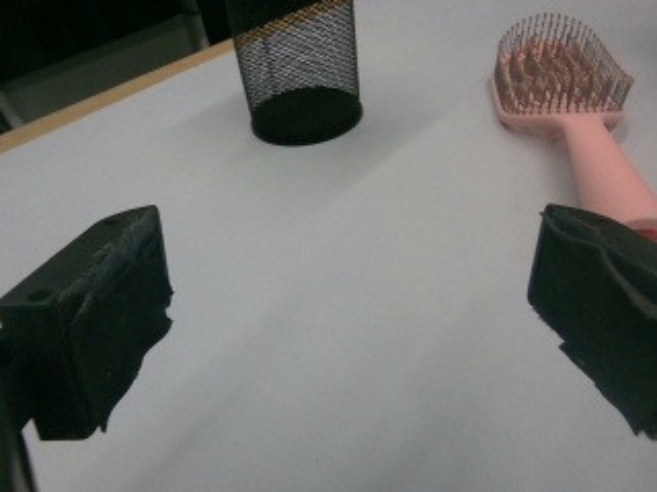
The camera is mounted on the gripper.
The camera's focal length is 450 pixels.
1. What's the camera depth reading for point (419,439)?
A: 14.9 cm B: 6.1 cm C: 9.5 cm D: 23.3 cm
A
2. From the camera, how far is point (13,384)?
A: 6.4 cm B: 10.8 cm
A
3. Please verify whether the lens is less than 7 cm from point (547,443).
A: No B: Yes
A
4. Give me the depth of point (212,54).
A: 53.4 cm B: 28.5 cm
A
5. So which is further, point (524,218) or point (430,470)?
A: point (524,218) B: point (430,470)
A
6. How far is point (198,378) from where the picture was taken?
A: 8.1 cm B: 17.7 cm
B
